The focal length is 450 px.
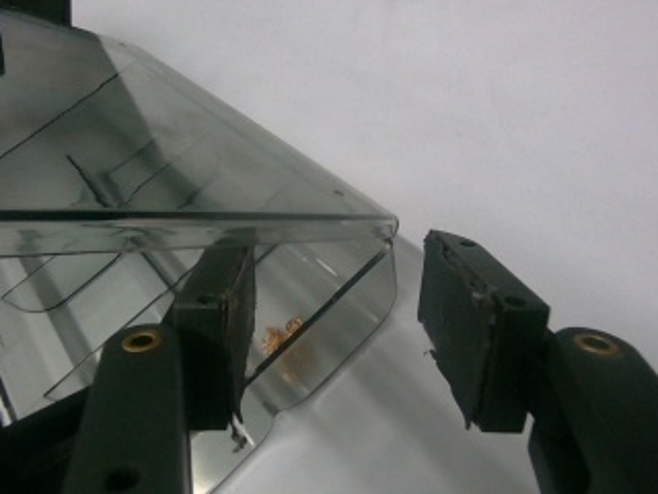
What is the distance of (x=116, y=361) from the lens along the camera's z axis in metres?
0.061

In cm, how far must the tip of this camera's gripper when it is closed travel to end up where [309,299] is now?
7.2

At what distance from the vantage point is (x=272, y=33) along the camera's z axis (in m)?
0.298

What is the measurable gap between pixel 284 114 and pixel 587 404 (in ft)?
0.722

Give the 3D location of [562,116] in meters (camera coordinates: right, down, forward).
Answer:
(0.105, -0.059, 0.210)

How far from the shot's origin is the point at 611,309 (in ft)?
0.525

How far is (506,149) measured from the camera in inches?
8.12

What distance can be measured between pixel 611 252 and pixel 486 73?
0.114 m

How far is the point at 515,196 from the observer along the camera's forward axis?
0.192 meters

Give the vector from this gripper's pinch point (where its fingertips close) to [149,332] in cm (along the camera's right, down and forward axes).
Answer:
(-2.8, 0.7, -4.6)

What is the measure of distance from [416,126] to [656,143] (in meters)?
0.098

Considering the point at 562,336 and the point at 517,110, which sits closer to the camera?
the point at 562,336

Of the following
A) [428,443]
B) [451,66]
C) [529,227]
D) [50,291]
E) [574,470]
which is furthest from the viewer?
[451,66]

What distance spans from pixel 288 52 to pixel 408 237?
162 mm

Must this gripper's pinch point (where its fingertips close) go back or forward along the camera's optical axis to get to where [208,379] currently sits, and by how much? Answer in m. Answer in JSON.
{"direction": "back", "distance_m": 0.044}

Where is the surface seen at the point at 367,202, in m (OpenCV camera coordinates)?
(0.016, -0.020, 0.199)

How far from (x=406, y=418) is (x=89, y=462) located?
0.124 metres

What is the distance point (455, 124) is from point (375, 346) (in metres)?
0.118

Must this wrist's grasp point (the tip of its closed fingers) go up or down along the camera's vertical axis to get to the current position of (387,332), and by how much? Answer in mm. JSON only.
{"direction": "down", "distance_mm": 26}

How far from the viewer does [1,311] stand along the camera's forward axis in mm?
174

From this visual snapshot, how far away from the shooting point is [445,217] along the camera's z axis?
0.633 ft

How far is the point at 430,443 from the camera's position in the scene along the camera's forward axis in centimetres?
14.7

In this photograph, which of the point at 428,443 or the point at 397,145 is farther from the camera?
the point at 397,145

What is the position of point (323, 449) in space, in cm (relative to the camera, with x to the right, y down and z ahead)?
(-0.2, 6.9, 15.2)

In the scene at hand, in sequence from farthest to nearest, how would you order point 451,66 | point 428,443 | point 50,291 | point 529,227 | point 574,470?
point 451,66
point 50,291
point 529,227
point 428,443
point 574,470

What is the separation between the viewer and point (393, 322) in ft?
0.563

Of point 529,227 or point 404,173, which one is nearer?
point 529,227
